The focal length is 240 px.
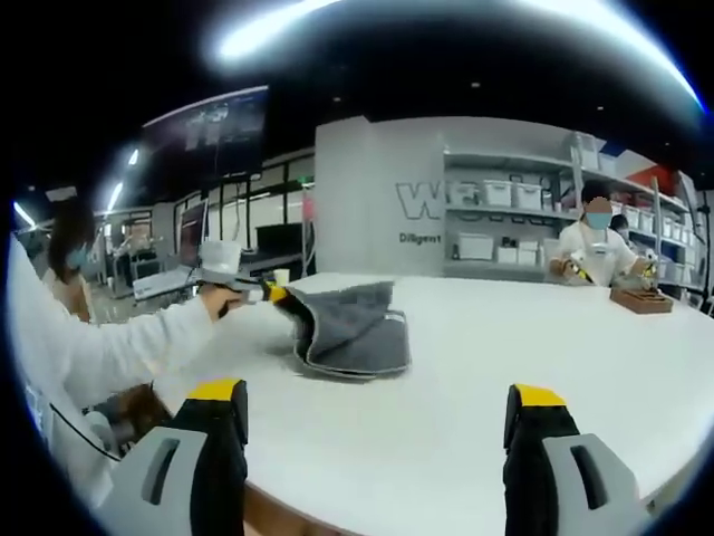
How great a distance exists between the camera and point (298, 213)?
3678 millimetres

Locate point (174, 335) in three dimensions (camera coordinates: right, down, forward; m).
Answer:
(-0.293, 0.087, 0.259)

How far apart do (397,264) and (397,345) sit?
2.55 metres

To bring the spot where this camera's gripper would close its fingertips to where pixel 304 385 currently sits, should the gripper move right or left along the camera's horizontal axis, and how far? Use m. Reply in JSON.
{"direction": "left", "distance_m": 0.117}

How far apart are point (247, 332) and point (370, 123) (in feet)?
10.23

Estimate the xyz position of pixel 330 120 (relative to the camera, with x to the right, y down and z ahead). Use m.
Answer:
(-0.532, -2.212, 2.745)

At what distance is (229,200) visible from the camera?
4.08 m

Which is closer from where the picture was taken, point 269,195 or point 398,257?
point 398,257

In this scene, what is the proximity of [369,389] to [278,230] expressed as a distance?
3.44 metres

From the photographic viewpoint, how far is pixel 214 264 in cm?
33.4

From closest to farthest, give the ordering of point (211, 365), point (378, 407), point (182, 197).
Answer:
point (378, 407)
point (211, 365)
point (182, 197)

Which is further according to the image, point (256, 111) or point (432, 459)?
point (256, 111)

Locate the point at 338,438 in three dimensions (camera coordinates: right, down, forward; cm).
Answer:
(-3.7, 19.6, 23.9)

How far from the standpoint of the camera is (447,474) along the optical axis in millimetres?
174

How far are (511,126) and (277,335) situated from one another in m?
3.34

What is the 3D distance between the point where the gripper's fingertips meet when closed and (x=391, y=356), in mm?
315

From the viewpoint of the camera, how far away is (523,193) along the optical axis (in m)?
1.81

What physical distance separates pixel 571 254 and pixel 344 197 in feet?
8.37

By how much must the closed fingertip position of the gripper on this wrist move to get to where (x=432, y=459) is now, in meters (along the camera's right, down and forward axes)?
(0.059, 0.147, 0.071)

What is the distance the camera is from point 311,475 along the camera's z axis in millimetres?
179

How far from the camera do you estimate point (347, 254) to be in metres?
3.01

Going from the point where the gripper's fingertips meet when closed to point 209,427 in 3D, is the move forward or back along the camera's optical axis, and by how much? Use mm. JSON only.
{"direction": "back", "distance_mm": 65}

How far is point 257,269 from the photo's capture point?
2299mm

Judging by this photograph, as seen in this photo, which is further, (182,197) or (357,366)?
(182,197)

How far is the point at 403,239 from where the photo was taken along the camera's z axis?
9.527 feet

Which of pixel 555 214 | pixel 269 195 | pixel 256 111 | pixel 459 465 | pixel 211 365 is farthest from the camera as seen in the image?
pixel 269 195

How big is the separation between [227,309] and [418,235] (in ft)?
8.78
